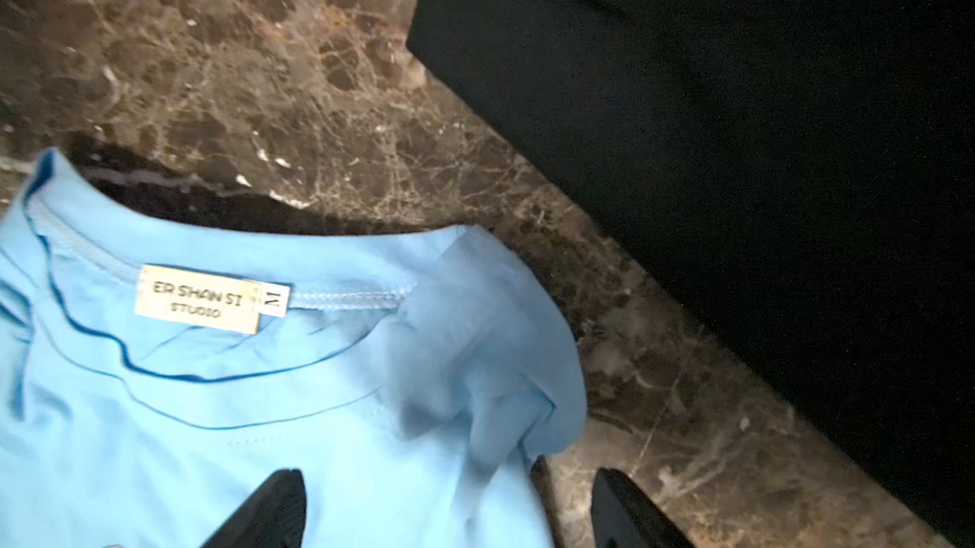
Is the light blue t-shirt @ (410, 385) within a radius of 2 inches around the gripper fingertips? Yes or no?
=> Yes.
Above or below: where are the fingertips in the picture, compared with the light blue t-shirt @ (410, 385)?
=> Below.
